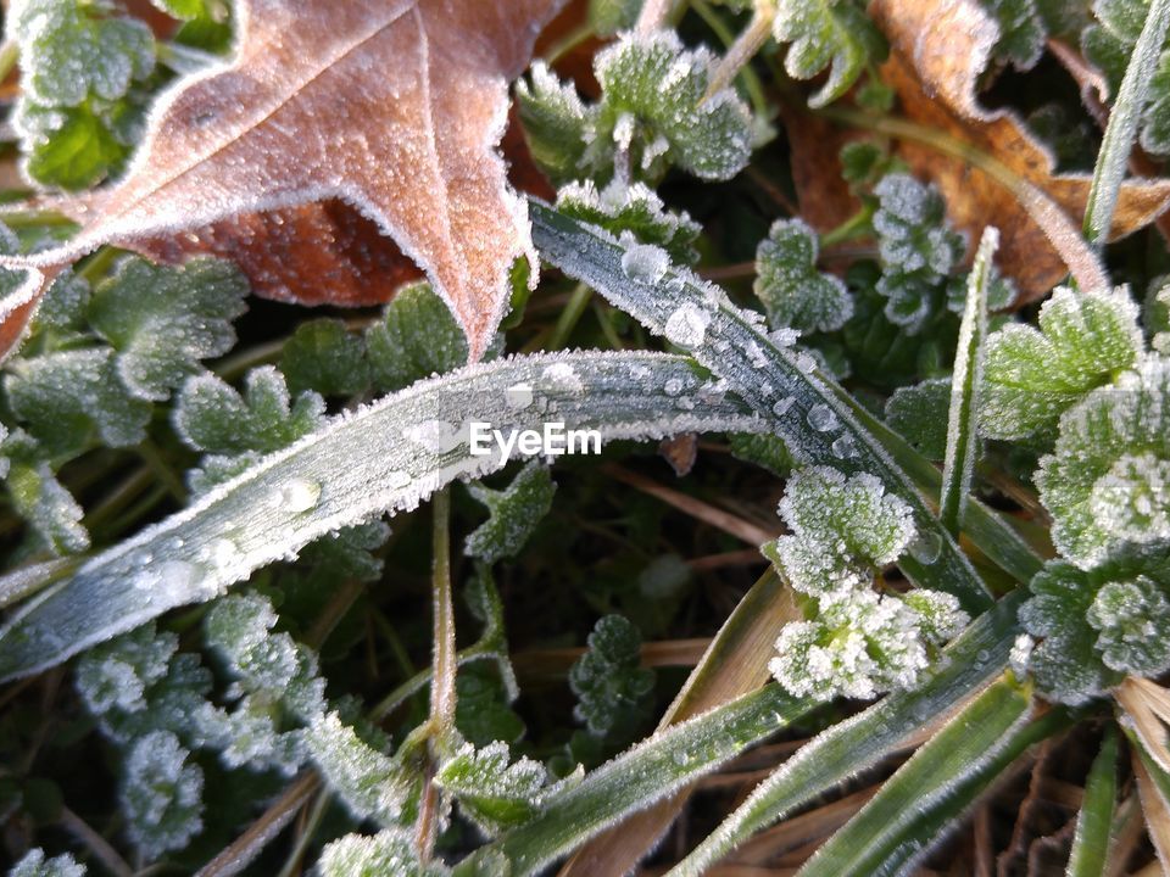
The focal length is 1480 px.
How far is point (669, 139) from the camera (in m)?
0.14
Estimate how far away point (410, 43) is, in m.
0.13
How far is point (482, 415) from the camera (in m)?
0.12
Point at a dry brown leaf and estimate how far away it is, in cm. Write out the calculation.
Location: (1021, 189)
Edges: (884, 73), (1114, 239)
Apparent span = sqrt((1114 - 884)^2 + (239 - 73)^2) = 284 px
Physical span ≈ 2.7 cm
Distance from the camera = focal length * physical span / apparent span = 1480 * 2.7 / 284 = 14.1 cm
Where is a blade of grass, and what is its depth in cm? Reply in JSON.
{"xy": [333, 497], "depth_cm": 12.3}
